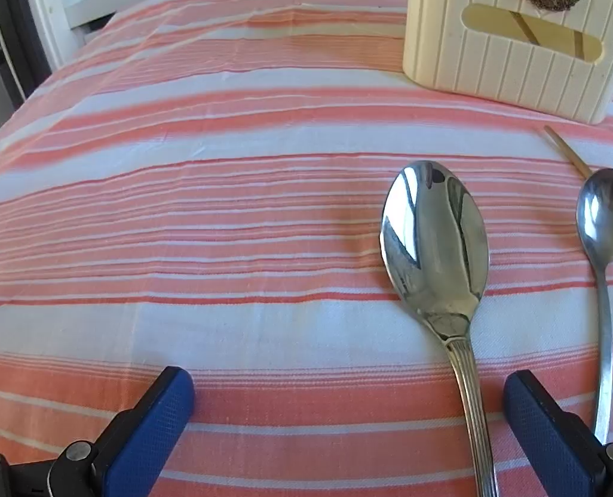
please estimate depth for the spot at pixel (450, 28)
183 mm
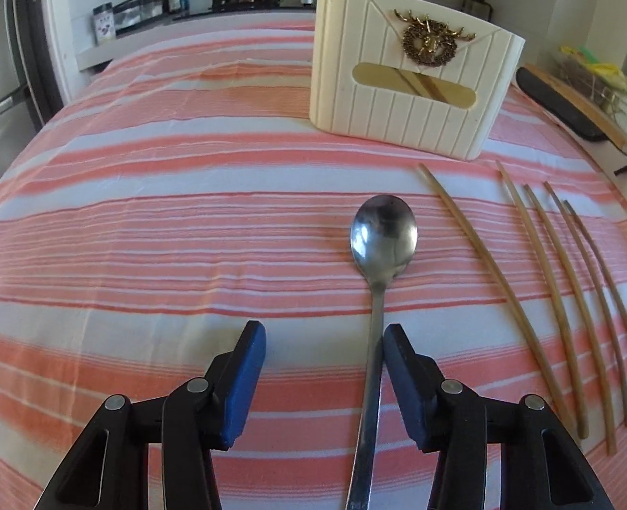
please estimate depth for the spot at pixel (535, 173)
226 mm
